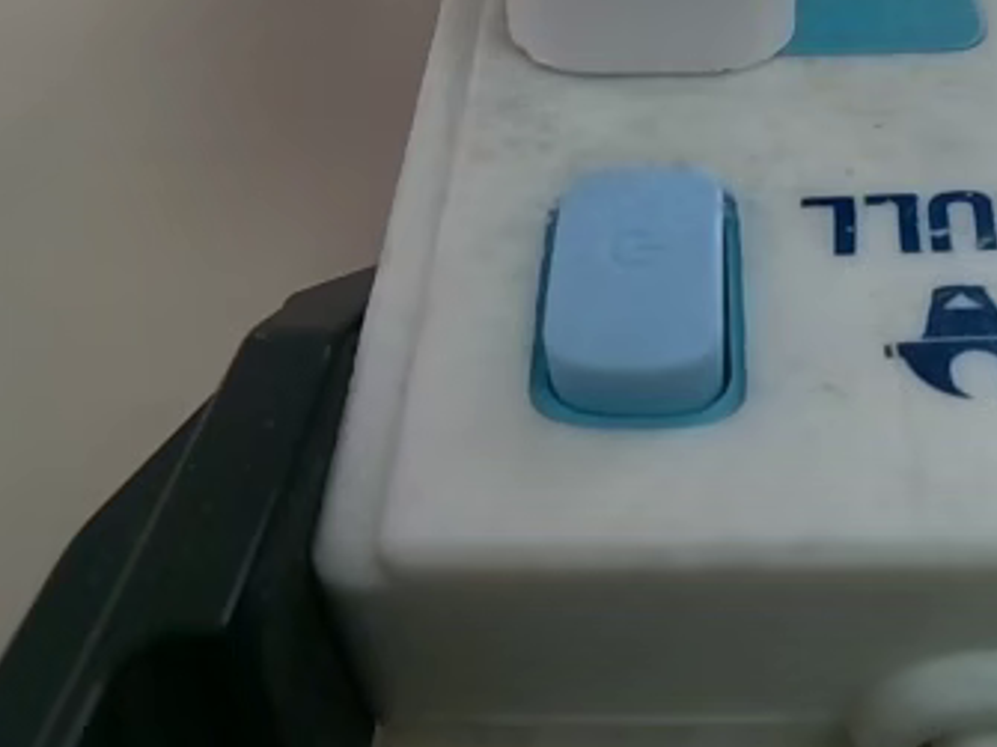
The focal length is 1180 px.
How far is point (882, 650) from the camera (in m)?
0.069
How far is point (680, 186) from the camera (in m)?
0.080
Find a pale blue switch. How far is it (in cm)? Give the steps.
Position in the image: (638, 245)
Edge pixels: (546, 291), (724, 291)
Apparent size = 724 - 546 = 178 px
Real size: about 1.1 cm
Distance from the camera = focal length * real size / apparent size = 1180 * 1.1 / 178 = 7.3 cm
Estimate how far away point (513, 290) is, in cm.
7.7
